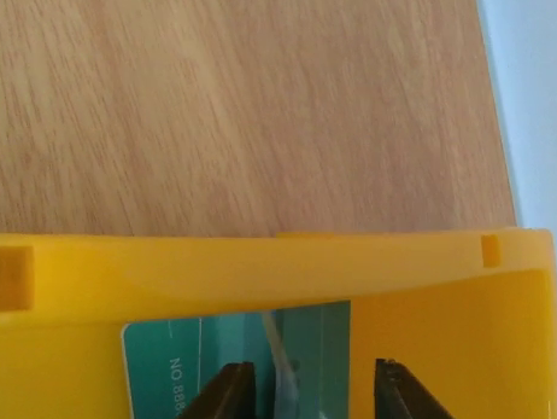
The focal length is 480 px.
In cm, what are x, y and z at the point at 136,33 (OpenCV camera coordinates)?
(-4.0, -5.0, 13.8)

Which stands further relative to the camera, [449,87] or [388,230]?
[449,87]

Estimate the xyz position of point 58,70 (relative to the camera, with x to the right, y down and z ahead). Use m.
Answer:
(-0.056, -0.036, 0.126)

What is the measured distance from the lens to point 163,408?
0.401 ft

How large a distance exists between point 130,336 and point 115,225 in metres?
0.031

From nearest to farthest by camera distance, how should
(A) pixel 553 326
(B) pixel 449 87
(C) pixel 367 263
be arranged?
(C) pixel 367 263
(A) pixel 553 326
(B) pixel 449 87

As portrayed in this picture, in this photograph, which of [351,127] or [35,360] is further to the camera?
[351,127]

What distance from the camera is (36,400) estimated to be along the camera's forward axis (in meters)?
0.112

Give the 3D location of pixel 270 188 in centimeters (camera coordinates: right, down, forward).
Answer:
(-0.2, -0.7, 16.2)

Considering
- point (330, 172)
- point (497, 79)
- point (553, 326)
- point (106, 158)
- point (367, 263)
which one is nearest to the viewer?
point (367, 263)

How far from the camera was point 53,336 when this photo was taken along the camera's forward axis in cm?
11.4

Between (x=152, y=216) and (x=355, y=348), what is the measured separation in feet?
0.250

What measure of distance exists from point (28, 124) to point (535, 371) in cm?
14.0

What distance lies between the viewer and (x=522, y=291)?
0.367ft

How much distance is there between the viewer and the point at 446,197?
0.219 meters

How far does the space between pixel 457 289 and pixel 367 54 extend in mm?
108

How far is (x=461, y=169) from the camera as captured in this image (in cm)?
22.6

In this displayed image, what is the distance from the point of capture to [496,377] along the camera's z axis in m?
0.119

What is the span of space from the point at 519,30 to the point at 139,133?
223 millimetres

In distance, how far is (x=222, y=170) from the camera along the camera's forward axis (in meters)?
0.151

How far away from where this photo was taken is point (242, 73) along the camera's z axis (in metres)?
0.158

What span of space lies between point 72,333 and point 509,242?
0.340 feet

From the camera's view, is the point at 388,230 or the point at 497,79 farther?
the point at 497,79
